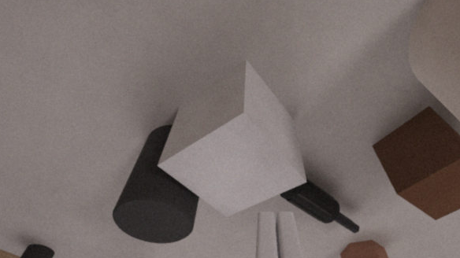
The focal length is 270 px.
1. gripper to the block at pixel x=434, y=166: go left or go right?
right
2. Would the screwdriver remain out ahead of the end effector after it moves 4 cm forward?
yes
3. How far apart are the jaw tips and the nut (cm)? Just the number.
19
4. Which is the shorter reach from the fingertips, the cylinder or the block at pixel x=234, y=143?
block
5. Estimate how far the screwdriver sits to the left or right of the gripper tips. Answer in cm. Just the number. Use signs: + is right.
4
